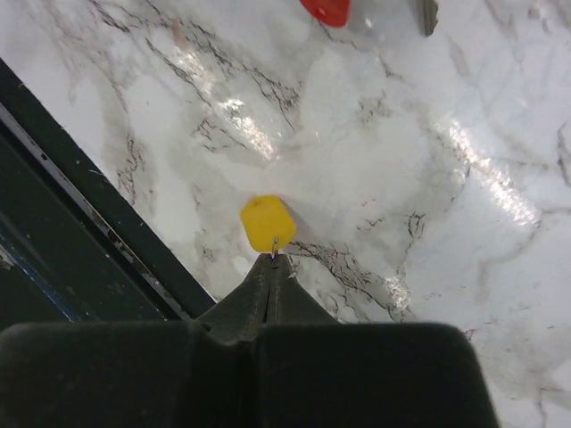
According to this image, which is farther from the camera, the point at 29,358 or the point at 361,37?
the point at 361,37

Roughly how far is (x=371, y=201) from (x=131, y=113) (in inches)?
5.51

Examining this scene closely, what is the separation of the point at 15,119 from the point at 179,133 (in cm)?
11.5

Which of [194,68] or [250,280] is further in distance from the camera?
[194,68]

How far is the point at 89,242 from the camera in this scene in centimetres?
22.7

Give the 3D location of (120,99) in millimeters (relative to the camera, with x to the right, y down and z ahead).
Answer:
(-93, -65, 193)

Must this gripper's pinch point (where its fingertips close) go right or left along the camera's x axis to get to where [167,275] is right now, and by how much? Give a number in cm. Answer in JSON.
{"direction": "left", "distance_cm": 7.1}

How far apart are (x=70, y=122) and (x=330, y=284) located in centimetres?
17.9

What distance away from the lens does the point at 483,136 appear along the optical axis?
0.160 meters

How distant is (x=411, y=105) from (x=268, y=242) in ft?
0.308

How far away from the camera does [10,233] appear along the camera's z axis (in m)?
0.237

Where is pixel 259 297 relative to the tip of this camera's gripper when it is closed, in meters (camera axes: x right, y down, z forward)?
(-0.002, 0.003, -0.054)

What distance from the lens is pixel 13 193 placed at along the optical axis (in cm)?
22.8

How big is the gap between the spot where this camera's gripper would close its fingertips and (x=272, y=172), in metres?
0.057

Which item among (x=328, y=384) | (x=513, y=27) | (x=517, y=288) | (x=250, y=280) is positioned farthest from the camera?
(x=517, y=288)

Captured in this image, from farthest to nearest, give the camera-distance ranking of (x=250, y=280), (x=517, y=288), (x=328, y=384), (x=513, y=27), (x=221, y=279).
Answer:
(x=221, y=279) → (x=517, y=288) → (x=513, y=27) → (x=250, y=280) → (x=328, y=384)

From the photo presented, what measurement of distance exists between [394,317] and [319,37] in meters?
0.151

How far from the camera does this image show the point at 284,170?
0.185 m

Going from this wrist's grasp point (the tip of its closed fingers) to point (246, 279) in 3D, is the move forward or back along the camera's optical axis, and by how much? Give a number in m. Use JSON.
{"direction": "back", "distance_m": 0.038}

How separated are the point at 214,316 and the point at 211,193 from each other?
12.3 centimetres

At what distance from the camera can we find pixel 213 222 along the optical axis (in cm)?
20.2

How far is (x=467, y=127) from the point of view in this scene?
0.161 metres

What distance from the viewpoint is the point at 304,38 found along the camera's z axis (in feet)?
0.541

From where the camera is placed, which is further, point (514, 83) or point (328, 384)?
point (514, 83)

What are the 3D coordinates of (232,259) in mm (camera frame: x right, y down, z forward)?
(-33, 26, 206)

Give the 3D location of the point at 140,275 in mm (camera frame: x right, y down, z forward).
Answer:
(-97, 40, 230)

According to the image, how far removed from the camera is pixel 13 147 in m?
0.220
